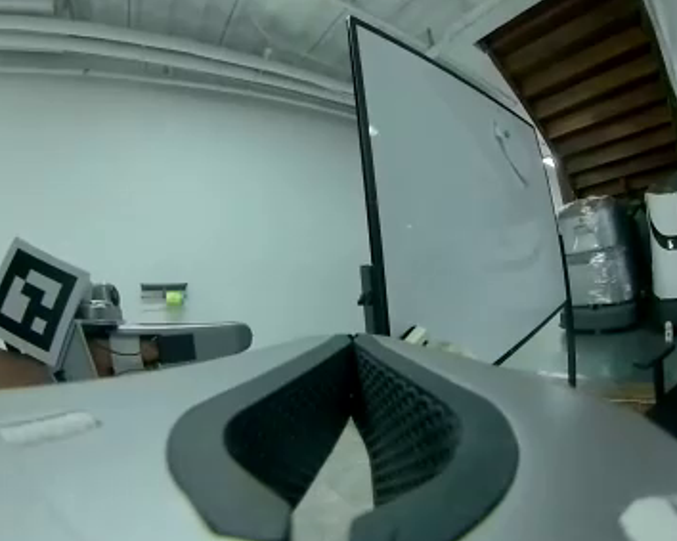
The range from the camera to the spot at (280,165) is 2.2 metres.
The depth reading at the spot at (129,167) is 1.6 metres.
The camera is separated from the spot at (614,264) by 1.6 metres.
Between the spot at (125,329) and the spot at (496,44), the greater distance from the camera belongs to the spot at (496,44).
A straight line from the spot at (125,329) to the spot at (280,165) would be 2.2 metres long.
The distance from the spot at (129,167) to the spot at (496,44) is 2.8 metres.
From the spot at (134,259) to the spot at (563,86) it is 3.5 metres.
